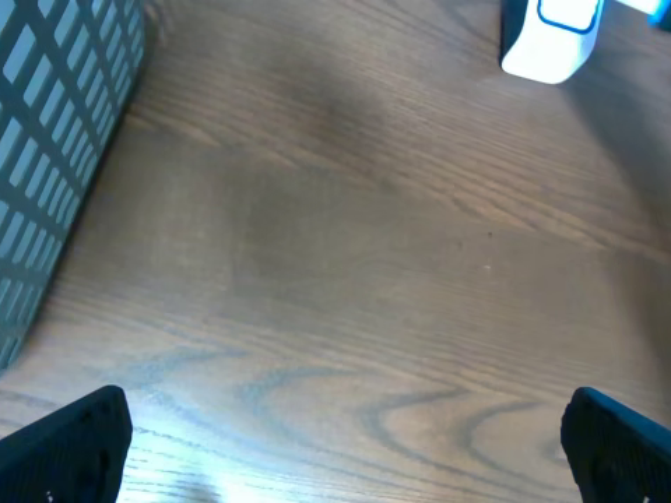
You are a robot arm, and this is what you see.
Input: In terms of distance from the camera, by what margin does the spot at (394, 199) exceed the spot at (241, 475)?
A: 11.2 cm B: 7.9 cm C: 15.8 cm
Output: B
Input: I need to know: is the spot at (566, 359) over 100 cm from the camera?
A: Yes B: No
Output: B
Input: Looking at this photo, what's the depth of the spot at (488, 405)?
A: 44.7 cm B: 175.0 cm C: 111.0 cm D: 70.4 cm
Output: A
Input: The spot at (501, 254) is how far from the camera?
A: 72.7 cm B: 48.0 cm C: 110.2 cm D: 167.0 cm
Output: B
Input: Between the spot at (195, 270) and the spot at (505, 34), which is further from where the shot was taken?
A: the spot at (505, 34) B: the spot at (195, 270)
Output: A
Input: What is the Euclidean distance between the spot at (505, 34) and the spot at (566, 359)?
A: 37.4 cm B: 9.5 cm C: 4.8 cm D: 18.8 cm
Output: A
